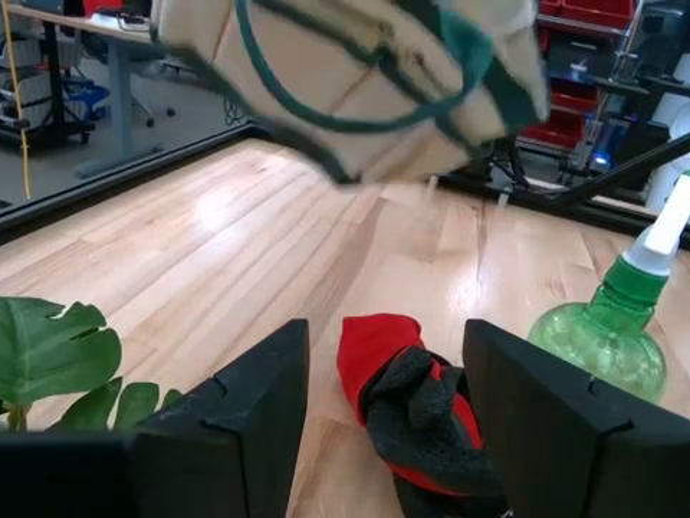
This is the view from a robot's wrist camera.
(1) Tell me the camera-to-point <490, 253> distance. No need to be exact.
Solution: ~537 millimetres
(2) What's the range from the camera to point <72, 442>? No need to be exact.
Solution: ~35 millimetres
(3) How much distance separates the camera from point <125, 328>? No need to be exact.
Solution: ~323 millimetres
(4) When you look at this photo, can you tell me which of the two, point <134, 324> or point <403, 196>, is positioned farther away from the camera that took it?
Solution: point <403, 196>
